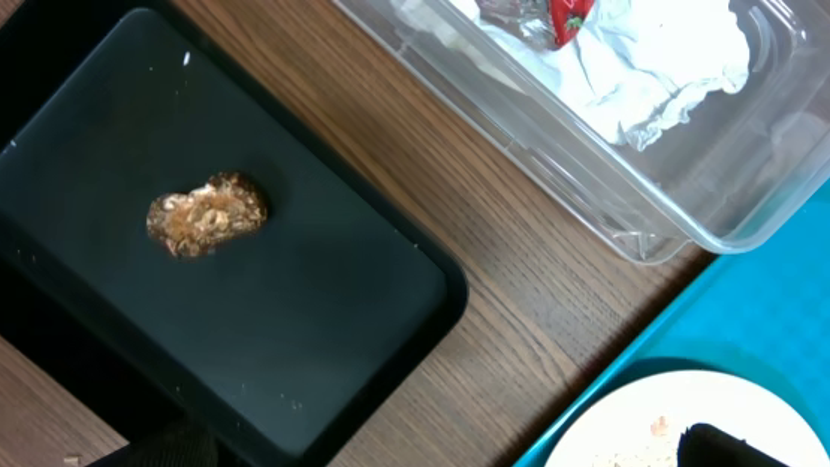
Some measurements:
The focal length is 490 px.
Operator: gripper aperture needed for the small brown food scrap at (199,219)? Report lengths in millimeters. Reply in plain English.
Robot: That'd be about 31 millimetres.
Operator: How long is the small brown food scrap at (199,219), measured along its longest visible side? Report lengths in millimeters. Reply in plain English.
Robot: About 66 millimetres.
Operator: i need the depth for the small brown food scrap at (199,219)
Report lengths in millimeters. Reply in plain English.
Robot: That's 266 millimetres.
